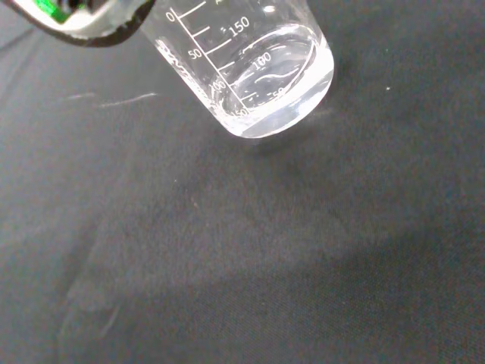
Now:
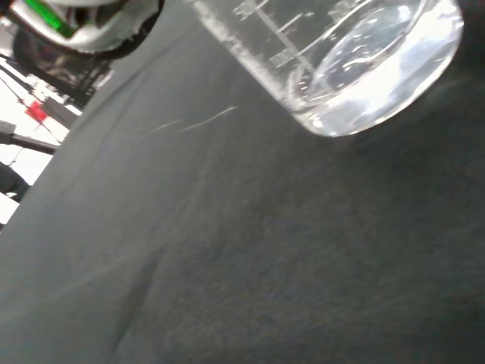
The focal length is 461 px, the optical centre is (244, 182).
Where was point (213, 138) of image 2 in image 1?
[137, 120]
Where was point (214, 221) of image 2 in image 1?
[147, 194]
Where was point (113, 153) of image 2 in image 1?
[19, 116]
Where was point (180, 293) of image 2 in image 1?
[124, 249]
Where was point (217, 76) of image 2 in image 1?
[132, 58]
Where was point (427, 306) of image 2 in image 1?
[301, 255]
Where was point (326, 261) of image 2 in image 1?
[240, 227]
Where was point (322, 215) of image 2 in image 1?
[237, 196]
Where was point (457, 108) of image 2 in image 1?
[325, 131]
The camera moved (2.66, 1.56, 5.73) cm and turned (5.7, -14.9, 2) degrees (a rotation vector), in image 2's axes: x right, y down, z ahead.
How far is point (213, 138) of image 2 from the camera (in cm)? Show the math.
Match in image 1: (137, 120)
Lens distortion: small
With the camera's turn undone = (137, 120) rotated by (-5.7, 14.9, -2) degrees = (258, 169)
Parallax in x = 258 - 213 = 45 px
Pixels from centre = 258 - 244 = 14 px
Depth = (focal length * move right - pixels from centre * move ahead) / parallax = (461 * 2.66 - 14 * 5.73) / 45 = (1226.26 - 80.22) / 45 = 1146.04 / 45 = 25.5 cm
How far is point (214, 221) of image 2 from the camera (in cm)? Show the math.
Match in image 1: (147, 194)
Lens distortion: small
With the camera's turn undone = (147, 194) rotated by (-5.7, 14.9, -2) degrees = (269, 241)
Parallax in x = 269 - 214 = 55 px
Pixels from centre = 269 - 244 = 25 px
Depth = (focal length * move right - pixels from centre * move ahead) / parallax = (461 * 2.66 - 25 * 5.73) / 55 = (1226.26 - 143.25) / 55 = 1083.01 / 55 = 19.7 cm
